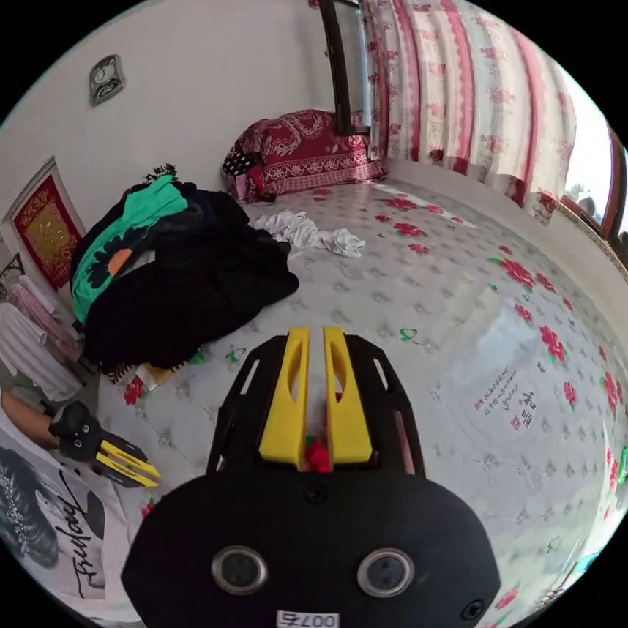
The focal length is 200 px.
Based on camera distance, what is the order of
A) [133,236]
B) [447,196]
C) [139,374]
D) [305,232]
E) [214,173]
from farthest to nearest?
[214,173] > [447,196] > [305,232] > [133,236] > [139,374]

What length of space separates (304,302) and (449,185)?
183.5 cm

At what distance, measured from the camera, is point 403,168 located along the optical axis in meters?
1.741

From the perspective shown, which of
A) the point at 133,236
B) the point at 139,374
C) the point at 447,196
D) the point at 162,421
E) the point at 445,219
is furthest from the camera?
the point at 447,196

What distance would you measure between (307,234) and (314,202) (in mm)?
687

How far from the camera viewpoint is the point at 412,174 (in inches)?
67.28

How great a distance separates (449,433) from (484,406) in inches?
6.25

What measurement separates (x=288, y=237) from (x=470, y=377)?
104.1 cm

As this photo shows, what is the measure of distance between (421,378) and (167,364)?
2.580 feet

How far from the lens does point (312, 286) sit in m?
0.833

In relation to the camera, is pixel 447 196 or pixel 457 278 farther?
pixel 447 196

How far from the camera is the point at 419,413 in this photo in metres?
0.465

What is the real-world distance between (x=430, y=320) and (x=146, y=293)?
41.11 inches

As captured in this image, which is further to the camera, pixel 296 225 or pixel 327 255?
pixel 296 225

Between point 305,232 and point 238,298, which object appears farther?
point 305,232

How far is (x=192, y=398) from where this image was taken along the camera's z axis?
520 mm

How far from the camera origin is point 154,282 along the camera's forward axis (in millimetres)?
628

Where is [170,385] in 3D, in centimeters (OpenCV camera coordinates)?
(-47.4, 22.6, 54.8)

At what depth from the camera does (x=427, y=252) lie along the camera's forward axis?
98.7cm

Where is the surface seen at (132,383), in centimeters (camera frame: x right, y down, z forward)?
(-67.6, 24.2, 54.9)

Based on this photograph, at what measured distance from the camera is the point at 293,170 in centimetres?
171.1

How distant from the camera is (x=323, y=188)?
1.855 m

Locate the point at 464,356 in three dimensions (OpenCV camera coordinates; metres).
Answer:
(0.501, 0.130, 0.568)
